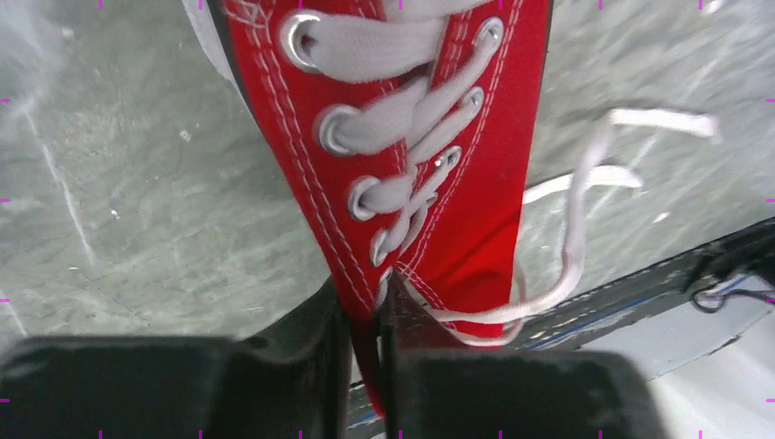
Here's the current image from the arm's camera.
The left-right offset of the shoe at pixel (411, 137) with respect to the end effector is 12 millimeters to the right.
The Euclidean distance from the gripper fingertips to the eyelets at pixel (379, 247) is 57 millimeters.
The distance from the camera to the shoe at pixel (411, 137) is 87 millimeters.
